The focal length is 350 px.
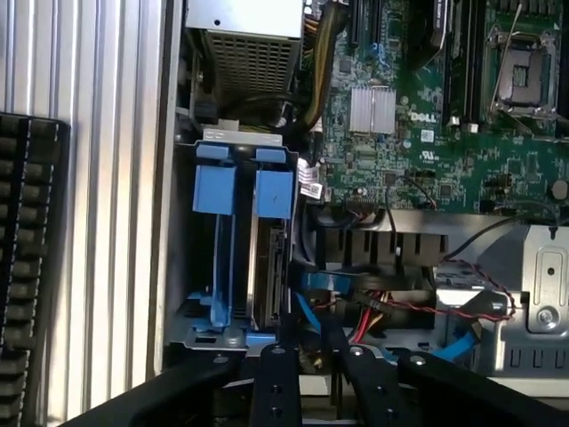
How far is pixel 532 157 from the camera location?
1.182ft

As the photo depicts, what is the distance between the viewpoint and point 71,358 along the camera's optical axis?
34.9 centimetres

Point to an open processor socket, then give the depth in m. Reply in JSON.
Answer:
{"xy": [524, 75], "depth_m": 0.356}

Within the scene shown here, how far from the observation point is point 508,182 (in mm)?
345

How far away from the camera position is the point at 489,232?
1.195 ft

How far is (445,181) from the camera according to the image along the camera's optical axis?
1.156 feet

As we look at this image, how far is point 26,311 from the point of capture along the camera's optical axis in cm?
31.0

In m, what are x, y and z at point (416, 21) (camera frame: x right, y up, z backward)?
(0.119, 0.176, -0.312)

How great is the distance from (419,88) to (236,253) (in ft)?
0.832

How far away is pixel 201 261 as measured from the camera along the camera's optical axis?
24.2 cm

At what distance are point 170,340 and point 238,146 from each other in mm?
116

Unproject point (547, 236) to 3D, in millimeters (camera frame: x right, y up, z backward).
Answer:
(209, -15, -275)

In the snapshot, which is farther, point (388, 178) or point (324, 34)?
point (388, 178)

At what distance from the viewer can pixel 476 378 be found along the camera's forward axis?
0.296 ft

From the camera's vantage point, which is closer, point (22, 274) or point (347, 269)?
point (347, 269)

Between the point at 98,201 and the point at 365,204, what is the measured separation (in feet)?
0.873

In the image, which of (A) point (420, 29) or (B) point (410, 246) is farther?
(A) point (420, 29)

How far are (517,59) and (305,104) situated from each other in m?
0.251
